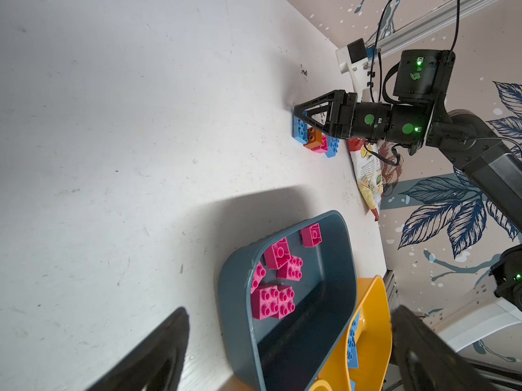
Q1. Estimate the gripper-frame move that brings the fingertips to the dark teal tray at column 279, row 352.
(A) left by 1.2 cm, down by 22.2 cm, forward by 10.9 cm
(B) left by 1.2 cm, up by 22.2 cm, forward by 10.9 cm
A1. (A) left by 1.2 cm, down by 22.2 cm, forward by 10.9 cm

